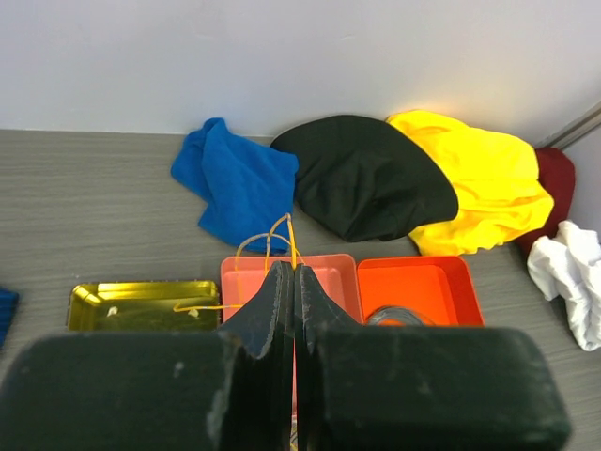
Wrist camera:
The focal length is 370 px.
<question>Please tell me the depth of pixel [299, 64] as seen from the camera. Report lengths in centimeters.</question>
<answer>48.7</answer>
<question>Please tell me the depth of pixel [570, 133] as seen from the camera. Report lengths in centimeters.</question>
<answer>70.5</answer>
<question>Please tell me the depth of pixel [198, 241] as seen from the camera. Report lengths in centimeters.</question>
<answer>53.3</answer>
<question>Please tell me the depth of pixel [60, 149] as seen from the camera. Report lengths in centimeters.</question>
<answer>53.6</answer>
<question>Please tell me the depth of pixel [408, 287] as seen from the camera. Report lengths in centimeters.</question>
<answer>58.1</answer>
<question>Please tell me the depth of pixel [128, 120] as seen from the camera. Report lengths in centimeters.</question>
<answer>54.9</answer>
